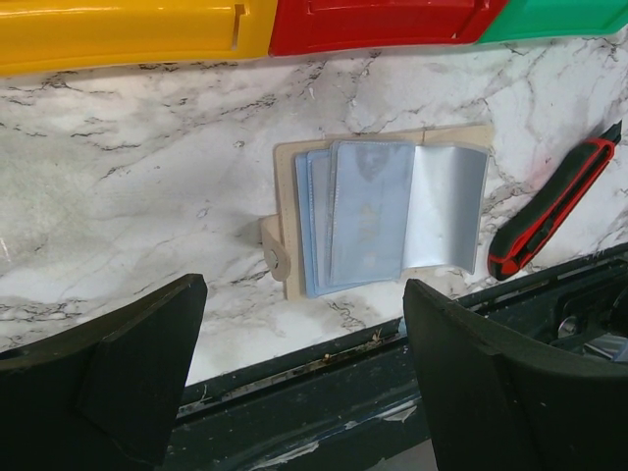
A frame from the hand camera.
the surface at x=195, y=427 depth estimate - 26.8 centimeters.
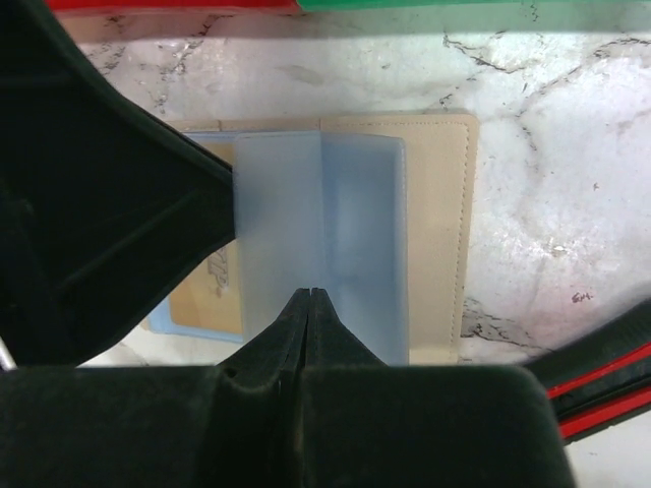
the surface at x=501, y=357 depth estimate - 17.2 centimeters.
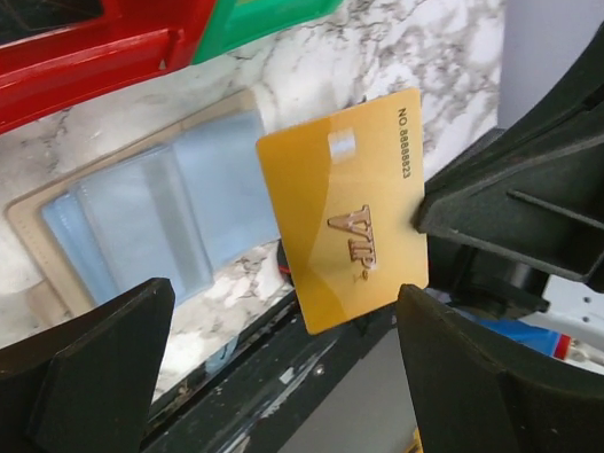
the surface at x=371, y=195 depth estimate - 14.9 centimeters.
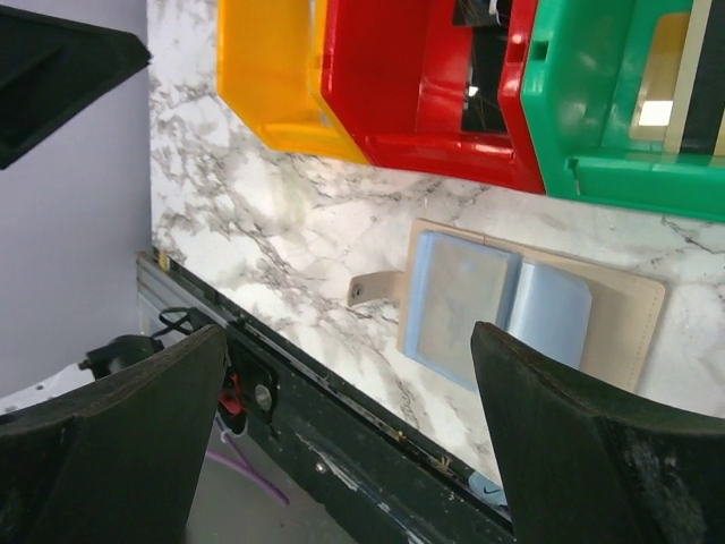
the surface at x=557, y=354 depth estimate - 25.6 centimeters.
